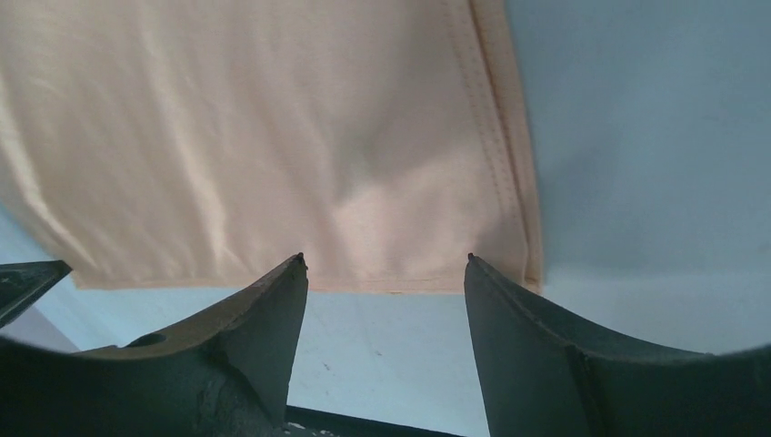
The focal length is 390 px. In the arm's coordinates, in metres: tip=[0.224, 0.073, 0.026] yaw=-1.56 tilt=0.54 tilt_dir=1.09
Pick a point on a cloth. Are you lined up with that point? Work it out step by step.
Cloth: pixel (234, 134)
Spot straight below the gripper: (405, 236)
Gap right in the image ≈ -0.084 m
Gap up in the image ≈ 0.028 m
Image right, in the arm's axes = (cos(yaw), sin(yaw)) = (cos(-1.56), sin(-1.56)) = (0.011, -1.000)
Image up, in the arm's axes = (-sin(yaw), cos(yaw)) = (1.000, 0.011)
Move = gap right · image right + gap up · image up = -0.084 · (0.011, -1.000) + 0.028 · (1.000, 0.011) = (0.027, 0.084) m
Goal = tip + move = (0.224, 0.073) + (0.027, 0.084) = (0.251, 0.157) m
Distance to move = √(0.027² + 0.084²) = 0.088 m
Lined up (within 0.02 m)? 0.088 ≥ 0.02, so no
